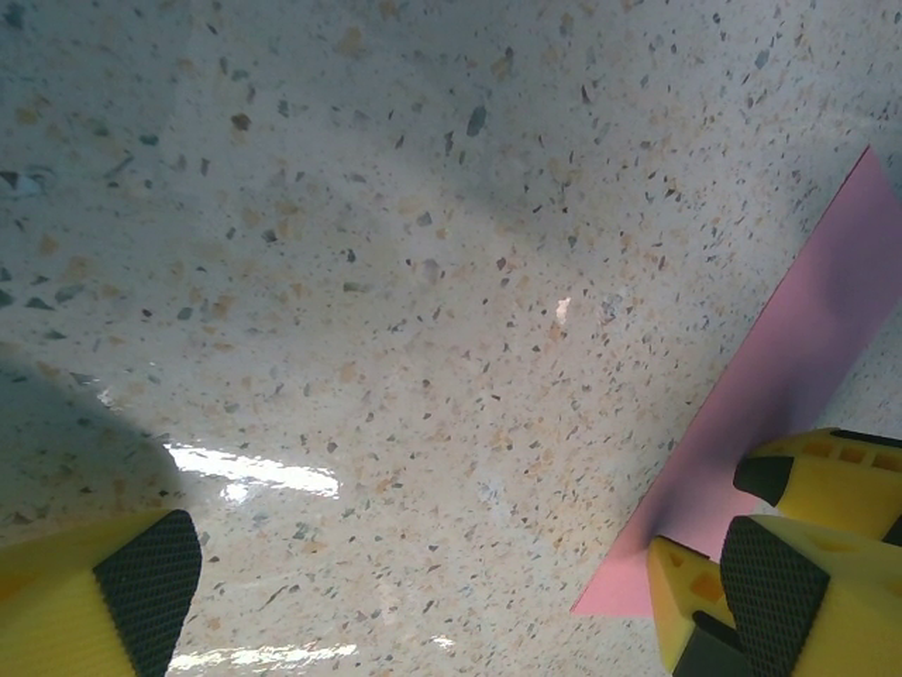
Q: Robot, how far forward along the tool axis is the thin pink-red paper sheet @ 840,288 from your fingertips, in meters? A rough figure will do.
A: 0.13
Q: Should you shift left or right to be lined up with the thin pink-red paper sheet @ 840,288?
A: right
